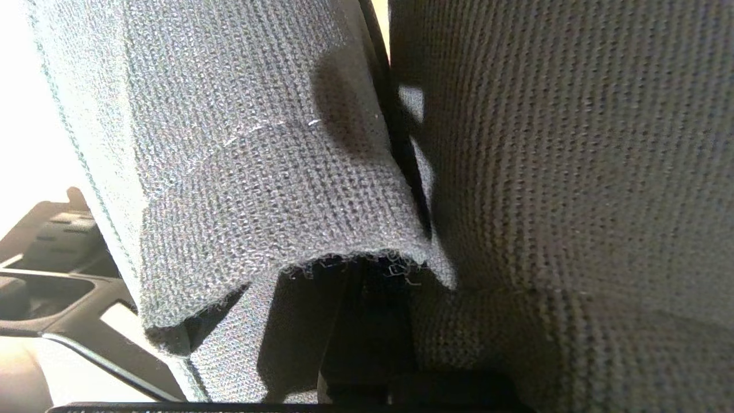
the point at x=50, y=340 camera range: 0.241 metres
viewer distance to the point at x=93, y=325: 0.259 metres
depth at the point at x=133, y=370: 0.249 metres
